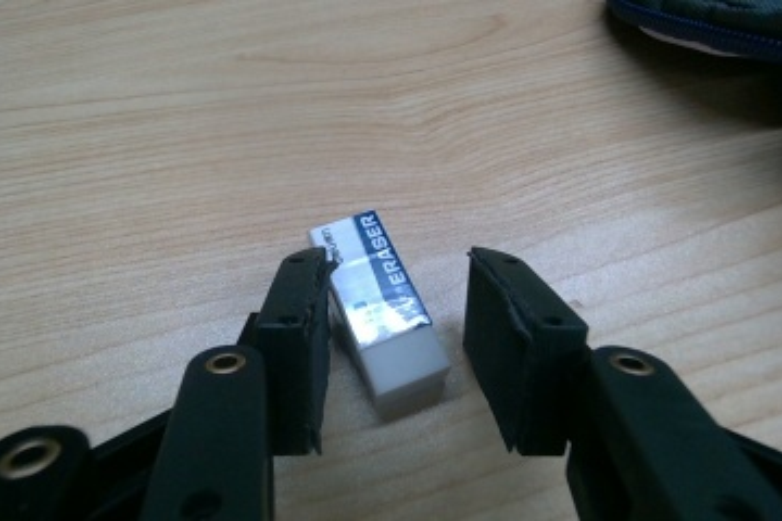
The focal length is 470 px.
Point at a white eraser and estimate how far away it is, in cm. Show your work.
Position in the image: (381, 322)
Opposite edges: (331, 224), (423, 407)
Size in pixels = sqrt((423 - 331)**2 + (407 - 224)**2) = 205 px
Physical size ~ 4.6 cm
Depth = focal length * physical size / size in pixels = 470 * 4.6 / 205 = 10.5 cm
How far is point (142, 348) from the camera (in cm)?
11.0
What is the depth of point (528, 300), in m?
0.073
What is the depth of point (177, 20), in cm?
17.6
